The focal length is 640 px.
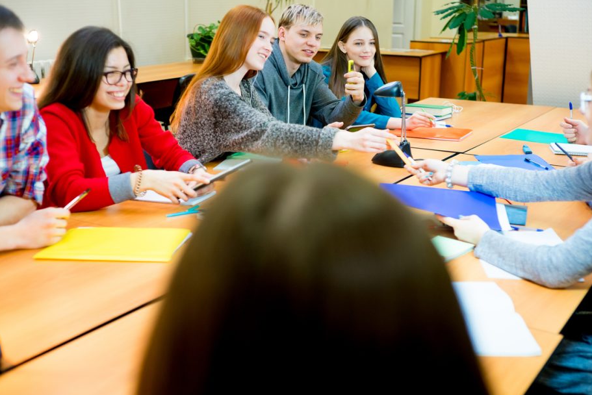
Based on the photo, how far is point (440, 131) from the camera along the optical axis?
3.03 meters

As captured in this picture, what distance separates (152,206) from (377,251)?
67.0 inches

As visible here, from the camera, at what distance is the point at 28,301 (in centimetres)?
133

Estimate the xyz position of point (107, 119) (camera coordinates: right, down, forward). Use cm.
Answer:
(-62, -26, 211)

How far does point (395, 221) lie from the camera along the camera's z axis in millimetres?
341

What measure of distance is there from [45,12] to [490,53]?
4.06 m

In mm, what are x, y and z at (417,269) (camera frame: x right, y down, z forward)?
(64, 38, 335)

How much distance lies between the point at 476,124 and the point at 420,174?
128 cm

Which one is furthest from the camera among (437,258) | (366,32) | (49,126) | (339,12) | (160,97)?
(339,12)

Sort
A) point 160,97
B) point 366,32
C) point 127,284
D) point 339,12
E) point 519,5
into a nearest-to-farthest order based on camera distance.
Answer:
point 127,284 → point 366,32 → point 160,97 → point 339,12 → point 519,5

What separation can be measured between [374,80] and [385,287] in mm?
3249

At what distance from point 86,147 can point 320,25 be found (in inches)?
58.7

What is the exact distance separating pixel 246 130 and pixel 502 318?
52.4 inches

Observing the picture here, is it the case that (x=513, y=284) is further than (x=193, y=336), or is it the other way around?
(x=513, y=284)

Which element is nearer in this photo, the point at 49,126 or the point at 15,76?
the point at 15,76

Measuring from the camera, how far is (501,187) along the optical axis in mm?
1940

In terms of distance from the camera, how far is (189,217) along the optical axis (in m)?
1.79

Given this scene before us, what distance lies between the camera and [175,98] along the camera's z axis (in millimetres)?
3439

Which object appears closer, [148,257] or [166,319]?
[166,319]

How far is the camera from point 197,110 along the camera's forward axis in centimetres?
242

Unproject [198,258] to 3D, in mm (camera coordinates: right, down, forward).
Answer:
(-54, 34, 356)

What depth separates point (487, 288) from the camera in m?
1.39

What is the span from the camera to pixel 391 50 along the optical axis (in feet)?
19.0
